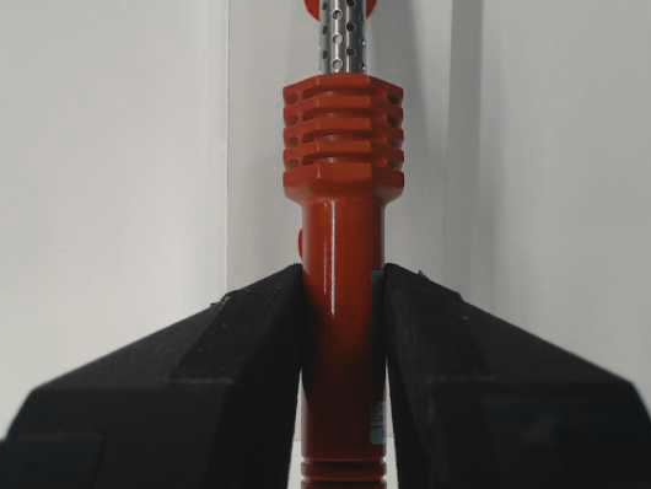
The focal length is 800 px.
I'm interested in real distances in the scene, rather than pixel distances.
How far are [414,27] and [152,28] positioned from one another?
6.7cm

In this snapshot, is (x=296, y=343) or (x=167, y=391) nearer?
(x=167, y=391)

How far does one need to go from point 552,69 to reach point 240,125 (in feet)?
0.295

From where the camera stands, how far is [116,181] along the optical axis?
0.685ft

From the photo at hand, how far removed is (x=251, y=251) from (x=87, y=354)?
52mm

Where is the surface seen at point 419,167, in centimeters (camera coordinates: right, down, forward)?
(2.5, -2.0, 20.9)

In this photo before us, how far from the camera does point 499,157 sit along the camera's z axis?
0.223 metres

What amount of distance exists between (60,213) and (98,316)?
0.093 feet

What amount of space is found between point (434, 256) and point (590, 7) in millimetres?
84

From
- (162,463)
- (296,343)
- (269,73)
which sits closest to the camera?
(162,463)

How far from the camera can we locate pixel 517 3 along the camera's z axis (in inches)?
8.66

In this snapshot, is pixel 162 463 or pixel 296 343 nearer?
pixel 162 463

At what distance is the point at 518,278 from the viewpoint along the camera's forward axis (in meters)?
0.226

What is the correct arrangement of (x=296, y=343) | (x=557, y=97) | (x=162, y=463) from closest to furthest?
(x=162, y=463) → (x=296, y=343) → (x=557, y=97)

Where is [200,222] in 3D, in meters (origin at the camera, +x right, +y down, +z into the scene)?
(-0.033, -0.006, 0.213)

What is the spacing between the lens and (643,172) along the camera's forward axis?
229mm

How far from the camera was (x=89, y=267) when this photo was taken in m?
0.210

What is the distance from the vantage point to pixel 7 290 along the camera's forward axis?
0.207 meters

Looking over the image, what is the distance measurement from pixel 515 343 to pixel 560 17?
0.153 meters

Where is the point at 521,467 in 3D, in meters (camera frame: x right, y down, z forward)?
(0.017, 0.019, 0.069)

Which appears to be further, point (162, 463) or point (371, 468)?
point (371, 468)

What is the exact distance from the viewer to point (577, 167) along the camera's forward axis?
226mm

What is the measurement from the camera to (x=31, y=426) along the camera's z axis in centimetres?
7.4
